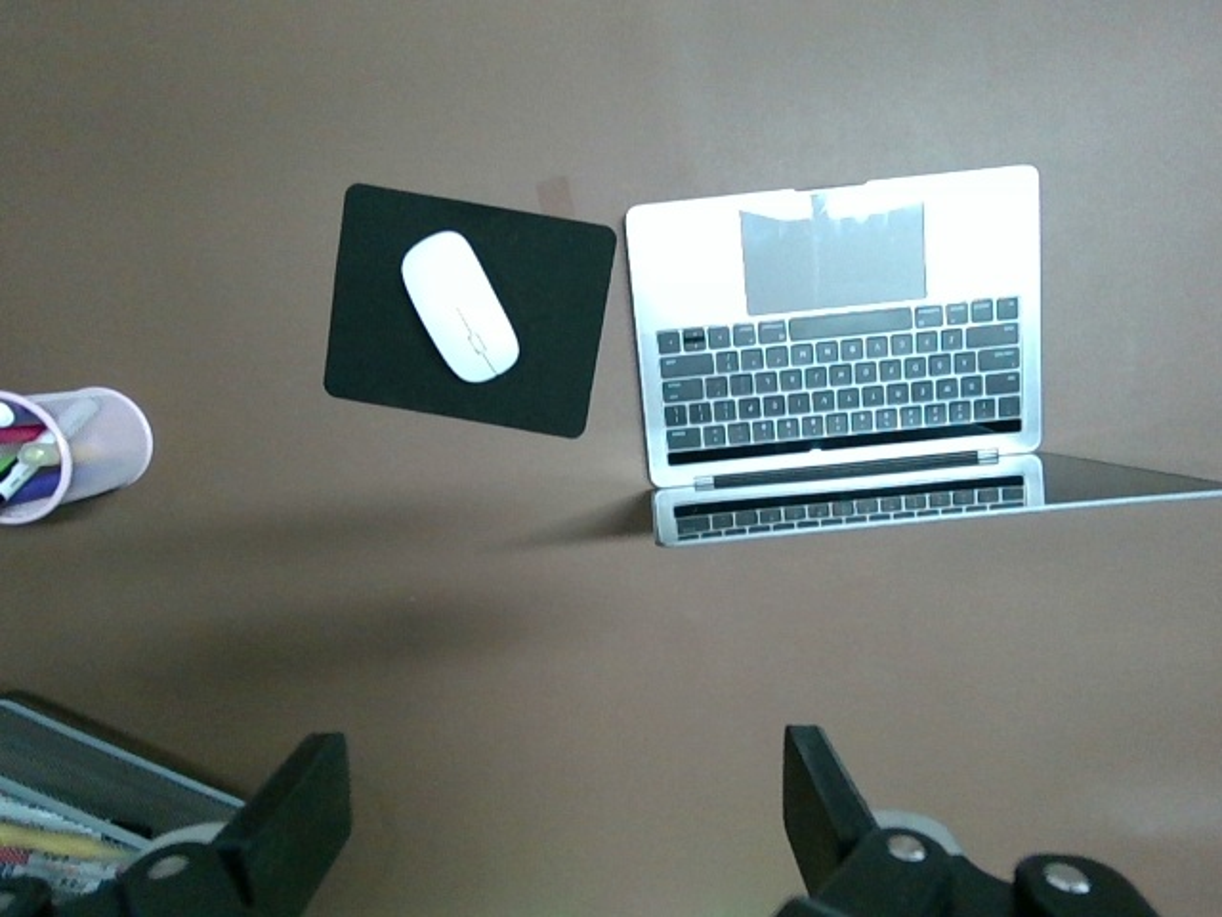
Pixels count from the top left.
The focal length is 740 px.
Before grasping, the arm should get the laptop into the image centre. Should the camera yaw left or right?
[A] right [B] left

[A]

Exchanging the laptop with the white mouse, does the white mouse travel toward the image's right or left side?
[A] left [B] right

[B]

